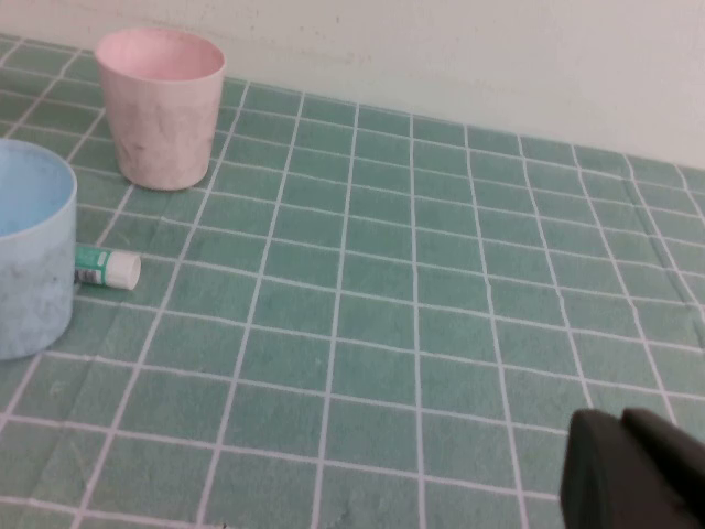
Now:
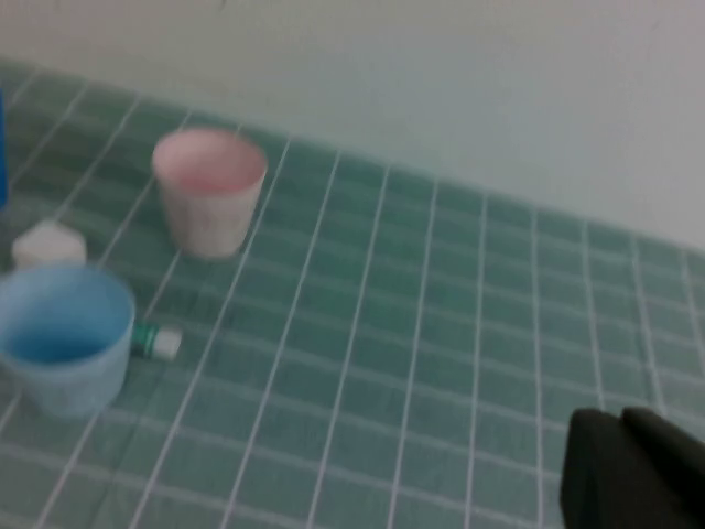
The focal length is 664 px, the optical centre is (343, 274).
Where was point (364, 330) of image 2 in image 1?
[354, 252]
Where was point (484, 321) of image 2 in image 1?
[486, 238]
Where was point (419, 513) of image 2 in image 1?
[450, 432]
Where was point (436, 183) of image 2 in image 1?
[412, 120]
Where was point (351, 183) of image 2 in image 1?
[319, 118]
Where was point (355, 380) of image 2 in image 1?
[352, 301]
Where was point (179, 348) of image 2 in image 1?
[138, 277]
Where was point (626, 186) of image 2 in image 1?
[611, 103]
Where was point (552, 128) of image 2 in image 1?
[528, 41]
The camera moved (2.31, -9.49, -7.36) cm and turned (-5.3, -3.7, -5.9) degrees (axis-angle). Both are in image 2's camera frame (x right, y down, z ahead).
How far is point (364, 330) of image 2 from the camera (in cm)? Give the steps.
Match in image 1: (354, 252)
Lens distortion: small
Without the rotation = (354, 252) rotated by (5.3, 3.7, 5.9) degrees = (403, 194)
Shift in y = 194 - 330 = -136 px
Pixels from centre = 194 - 274 = -80 px
Depth = (focal length · move down - pixels from centre · move ahead) / shift = (664 · (-9.49) - (-80) · (-7.36)) / (-136) = (-6301.36 - 588.8) / (-136) = -6890.16 / (-136) = 50.7 cm
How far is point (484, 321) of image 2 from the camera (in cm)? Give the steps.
Match in image 1: (486, 238)
Lens distortion: small
Without the rotation = (486, 238) rotated by (5.3, 3.7, 5.9) degrees = (539, 192)
Shift in y = 192 - 321 = -129 px
Pixels from centre = 192 - 274 = -82 px
Depth = (focal length · move down - pixels from centre · move ahead) / shift = (664 · (-9.49) - (-82) · (-7.36)) / (-129) = (-6301.36 - 603.52) / (-129) = -6904.88 / (-129) = 53.5 cm
